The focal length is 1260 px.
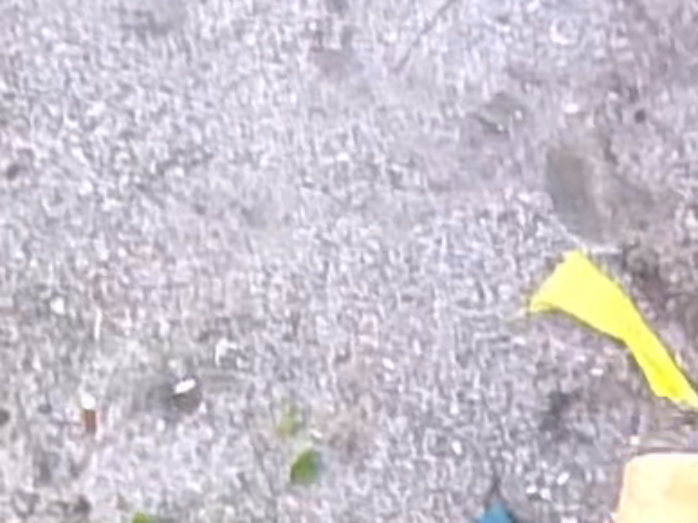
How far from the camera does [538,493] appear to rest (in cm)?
106.1

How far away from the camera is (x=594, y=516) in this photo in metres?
1.057

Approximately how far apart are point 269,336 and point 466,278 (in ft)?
0.587

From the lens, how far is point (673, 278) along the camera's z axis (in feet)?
3.610

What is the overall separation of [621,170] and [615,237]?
61 millimetres

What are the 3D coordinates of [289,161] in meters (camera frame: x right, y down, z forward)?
(-0.053, -0.089, 1.133)

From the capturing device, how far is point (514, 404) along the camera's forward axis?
1076 millimetres

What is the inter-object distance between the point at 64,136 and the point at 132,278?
14.5 cm

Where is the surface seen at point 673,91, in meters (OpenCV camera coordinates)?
(0.295, -0.154, 1.142)

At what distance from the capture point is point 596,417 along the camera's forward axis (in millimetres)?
1072

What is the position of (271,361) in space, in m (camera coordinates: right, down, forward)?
(-0.066, 0.087, 1.086)

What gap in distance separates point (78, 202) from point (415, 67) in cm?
32.5

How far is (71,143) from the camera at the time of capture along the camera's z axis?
1.139 m

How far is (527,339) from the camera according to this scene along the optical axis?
42.90 inches

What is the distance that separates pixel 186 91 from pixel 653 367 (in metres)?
0.483

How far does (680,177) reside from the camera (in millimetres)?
1119

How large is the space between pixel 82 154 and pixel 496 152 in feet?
1.214

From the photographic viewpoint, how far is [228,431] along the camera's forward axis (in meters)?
1.074
